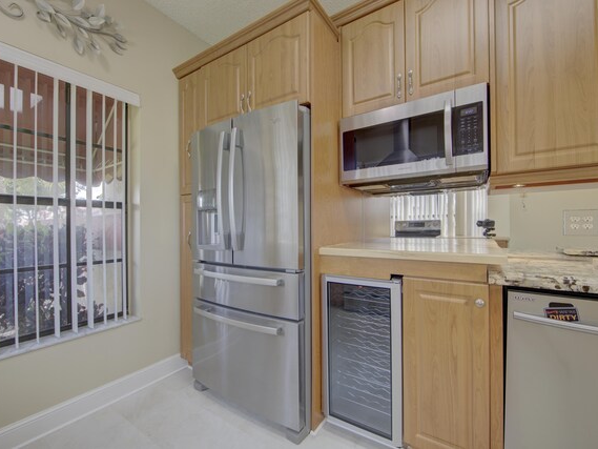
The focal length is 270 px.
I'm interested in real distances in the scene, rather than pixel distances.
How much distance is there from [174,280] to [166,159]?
3.13 feet

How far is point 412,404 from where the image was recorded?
4.00 feet

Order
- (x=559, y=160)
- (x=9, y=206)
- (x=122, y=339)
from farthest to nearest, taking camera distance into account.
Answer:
(x=122, y=339) → (x=9, y=206) → (x=559, y=160)

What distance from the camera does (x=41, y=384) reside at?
1488mm

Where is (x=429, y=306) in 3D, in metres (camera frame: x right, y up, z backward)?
(0.58, -0.36, -1.17)

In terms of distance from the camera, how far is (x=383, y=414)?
130cm

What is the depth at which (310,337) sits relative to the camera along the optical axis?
1421 mm

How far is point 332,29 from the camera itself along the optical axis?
164cm

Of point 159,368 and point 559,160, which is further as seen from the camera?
point 159,368

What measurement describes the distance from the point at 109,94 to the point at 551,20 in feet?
8.07

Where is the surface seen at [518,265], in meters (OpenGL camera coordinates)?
(1.01, -0.19, -1.21)

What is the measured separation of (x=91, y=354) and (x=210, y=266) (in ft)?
2.93

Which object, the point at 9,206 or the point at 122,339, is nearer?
the point at 9,206

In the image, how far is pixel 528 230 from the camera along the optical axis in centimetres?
173

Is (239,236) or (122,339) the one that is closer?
(239,236)

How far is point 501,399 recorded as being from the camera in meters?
1.06

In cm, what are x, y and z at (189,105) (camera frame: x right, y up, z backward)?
(-85, 92, -211)

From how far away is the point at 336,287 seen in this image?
4.76 feet

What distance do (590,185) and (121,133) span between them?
285 centimetres

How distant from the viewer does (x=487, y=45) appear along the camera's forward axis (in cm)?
130

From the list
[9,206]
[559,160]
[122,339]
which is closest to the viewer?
[559,160]

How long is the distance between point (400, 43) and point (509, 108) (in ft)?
2.23

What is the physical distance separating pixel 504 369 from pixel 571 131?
3.56 feet
